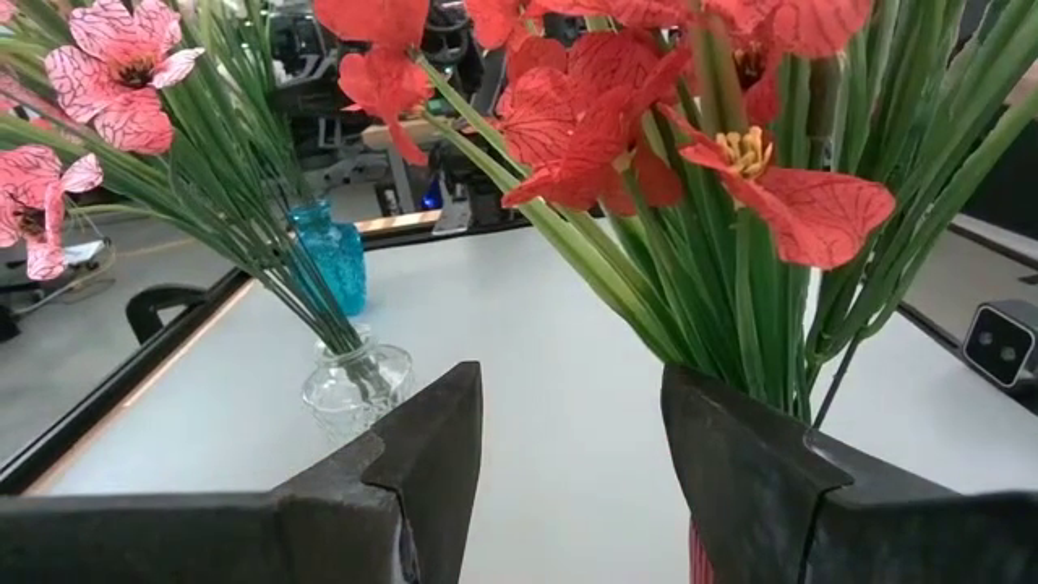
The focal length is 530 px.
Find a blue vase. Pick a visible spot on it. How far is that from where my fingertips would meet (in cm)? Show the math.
Where the fingertips would meet: pixel (572, 390), depth ≈ 11.0 cm
Blue vase: pixel (330, 240), depth ≈ 57.9 cm
Ahead = object depth - fingertip depth = 57.9 - 11.0 = 46.9 cm
Right of the fingertips ≈ -22.4 cm
Down from the fingertips ≈ -8.2 cm
Distance = sqrt(ahead^2 + right^2 + down^2) = sqrt(46.9^2 + (-22.4)^2 + (-8.2)^2) = 52.6 cm
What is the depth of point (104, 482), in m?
0.417
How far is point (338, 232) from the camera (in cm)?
58.9
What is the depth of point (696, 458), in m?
0.089
